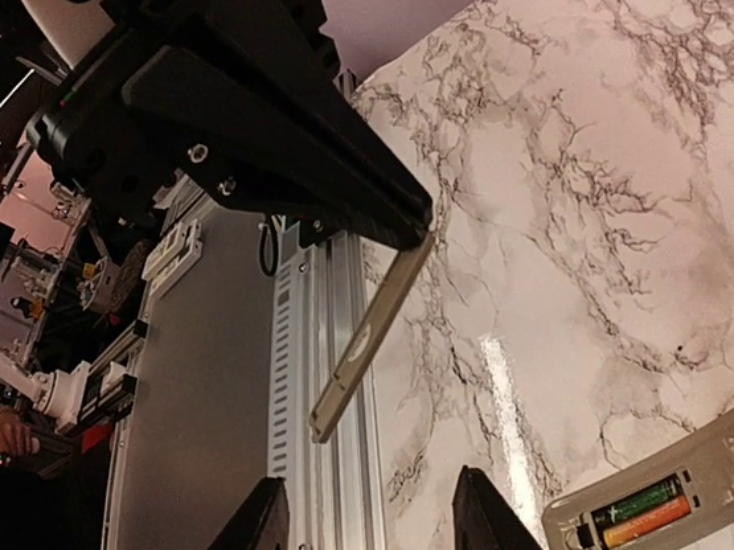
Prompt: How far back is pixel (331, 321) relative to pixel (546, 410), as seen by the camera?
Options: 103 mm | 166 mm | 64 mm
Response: 166 mm

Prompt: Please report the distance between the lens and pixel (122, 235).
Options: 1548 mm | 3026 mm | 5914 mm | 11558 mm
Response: 3026 mm

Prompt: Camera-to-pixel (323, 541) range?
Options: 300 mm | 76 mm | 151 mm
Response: 300 mm

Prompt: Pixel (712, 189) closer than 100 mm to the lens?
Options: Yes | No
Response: No

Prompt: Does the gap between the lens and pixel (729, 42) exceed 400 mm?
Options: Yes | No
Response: No

